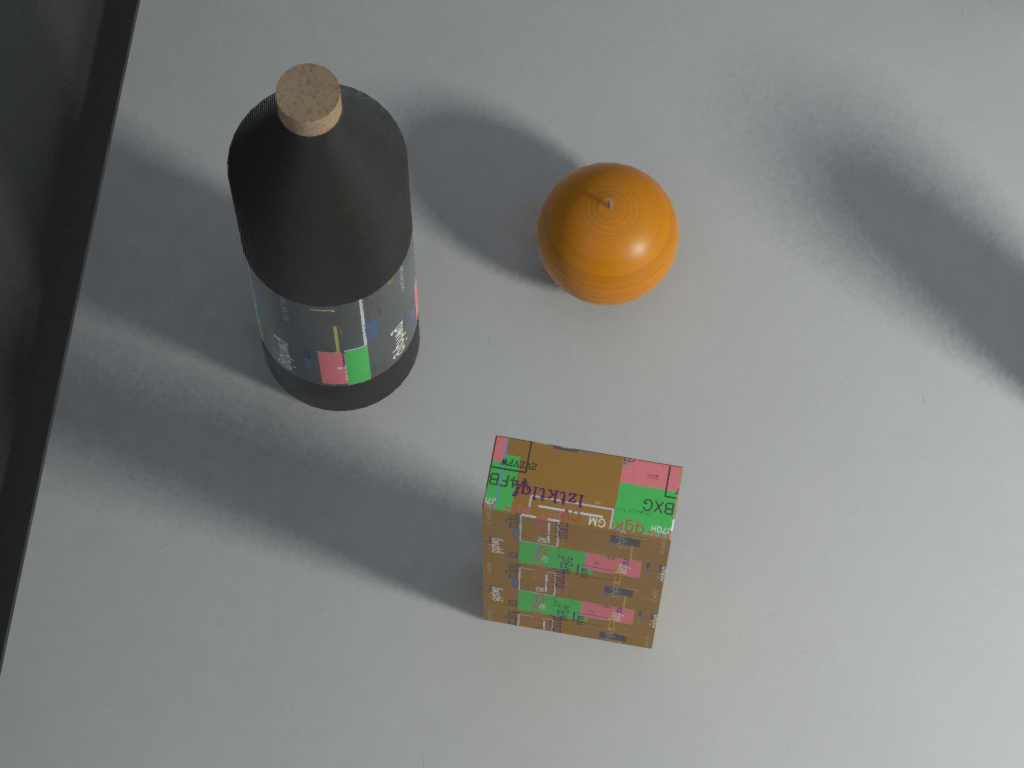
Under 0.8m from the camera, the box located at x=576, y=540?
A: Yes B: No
B
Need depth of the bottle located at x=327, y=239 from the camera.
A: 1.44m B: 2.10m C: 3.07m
A
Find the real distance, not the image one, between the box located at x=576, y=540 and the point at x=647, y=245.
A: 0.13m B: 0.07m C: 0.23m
C
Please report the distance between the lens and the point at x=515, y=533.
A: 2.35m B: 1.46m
B
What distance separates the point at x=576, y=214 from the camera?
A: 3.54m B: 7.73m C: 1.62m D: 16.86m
C
